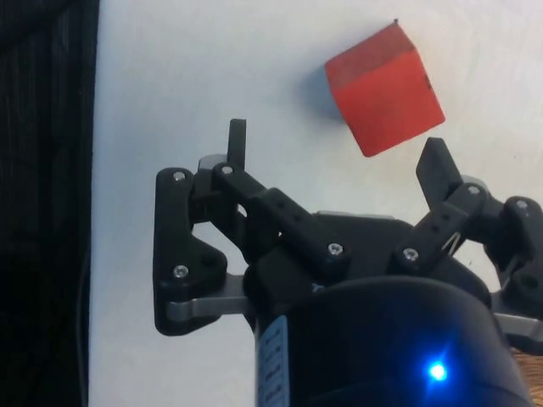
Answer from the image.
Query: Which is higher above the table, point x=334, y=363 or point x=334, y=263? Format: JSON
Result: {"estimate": "point x=334, y=363"}
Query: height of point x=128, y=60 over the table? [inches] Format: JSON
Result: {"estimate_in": 0.0}
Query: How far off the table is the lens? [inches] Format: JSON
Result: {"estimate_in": 12.6}
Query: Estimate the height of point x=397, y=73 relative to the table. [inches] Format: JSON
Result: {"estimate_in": 2.1}
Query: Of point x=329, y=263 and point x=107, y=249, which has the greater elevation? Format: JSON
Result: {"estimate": "point x=329, y=263"}
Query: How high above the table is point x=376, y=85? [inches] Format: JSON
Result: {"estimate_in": 2.0}
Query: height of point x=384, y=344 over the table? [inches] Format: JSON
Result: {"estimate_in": 9.8}
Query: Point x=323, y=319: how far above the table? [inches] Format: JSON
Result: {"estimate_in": 9.4}
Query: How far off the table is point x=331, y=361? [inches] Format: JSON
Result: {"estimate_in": 9.8}
